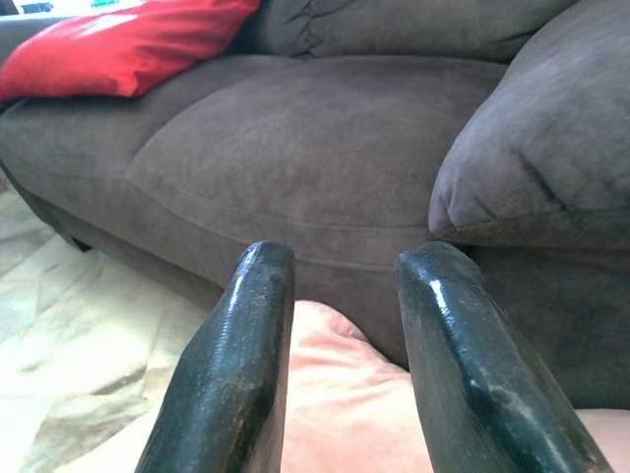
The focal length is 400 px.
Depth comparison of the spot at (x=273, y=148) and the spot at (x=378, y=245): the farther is the spot at (x=273, y=148).
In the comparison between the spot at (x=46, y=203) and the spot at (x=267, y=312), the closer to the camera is the spot at (x=267, y=312).
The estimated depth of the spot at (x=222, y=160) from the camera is 496 millimetres.
